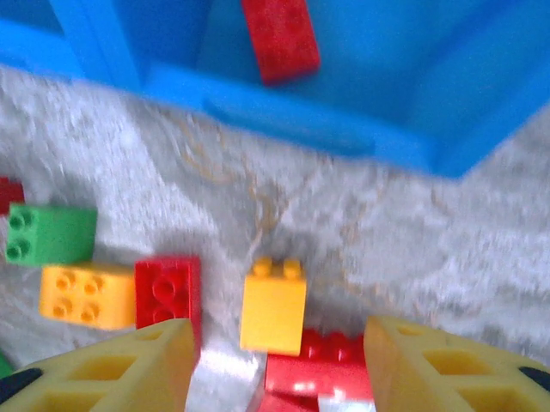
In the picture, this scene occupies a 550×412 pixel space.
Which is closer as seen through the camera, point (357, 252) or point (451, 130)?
point (451, 130)

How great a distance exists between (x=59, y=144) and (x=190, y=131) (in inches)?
3.19

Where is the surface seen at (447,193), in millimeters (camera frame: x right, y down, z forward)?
(100, -8, 195)

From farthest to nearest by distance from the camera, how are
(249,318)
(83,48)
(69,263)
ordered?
1. (69,263)
2. (249,318)
3. (83,48)

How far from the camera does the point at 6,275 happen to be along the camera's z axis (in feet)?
0.686

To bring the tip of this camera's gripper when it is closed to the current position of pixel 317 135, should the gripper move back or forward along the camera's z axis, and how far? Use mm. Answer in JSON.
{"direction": "forward", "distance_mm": 59}

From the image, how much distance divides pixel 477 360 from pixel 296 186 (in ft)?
0.463

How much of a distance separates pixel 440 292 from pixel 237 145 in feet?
0.489

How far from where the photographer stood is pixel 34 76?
0.200 meters

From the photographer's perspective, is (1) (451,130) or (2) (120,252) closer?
(1) (451,130)

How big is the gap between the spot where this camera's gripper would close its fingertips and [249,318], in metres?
0.083

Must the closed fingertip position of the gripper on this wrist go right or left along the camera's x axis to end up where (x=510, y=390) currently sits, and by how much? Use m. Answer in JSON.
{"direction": "right", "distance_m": 0.039}

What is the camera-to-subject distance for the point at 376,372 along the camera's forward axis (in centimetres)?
8.4

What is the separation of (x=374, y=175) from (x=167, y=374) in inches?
6.18

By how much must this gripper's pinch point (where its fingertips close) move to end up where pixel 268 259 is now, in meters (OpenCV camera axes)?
(-0.005, -0.005, 0.100)

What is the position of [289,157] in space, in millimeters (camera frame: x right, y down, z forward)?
(8, -29, 197)

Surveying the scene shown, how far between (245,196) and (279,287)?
5.9 cm

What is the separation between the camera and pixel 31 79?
200 millimetres

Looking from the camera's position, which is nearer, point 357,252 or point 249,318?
point 249,318

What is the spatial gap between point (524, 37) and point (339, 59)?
9.4cm

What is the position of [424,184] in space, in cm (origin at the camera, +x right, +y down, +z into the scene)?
(8.6, -1.3, 19.5)

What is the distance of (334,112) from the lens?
0.463ft

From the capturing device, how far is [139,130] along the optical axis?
199 mm

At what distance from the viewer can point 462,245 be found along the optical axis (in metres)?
0.197

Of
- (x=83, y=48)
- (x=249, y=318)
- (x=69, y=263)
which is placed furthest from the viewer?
(x=69, y=263)

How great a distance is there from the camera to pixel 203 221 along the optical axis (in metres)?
0.202

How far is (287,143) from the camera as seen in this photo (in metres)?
0.196
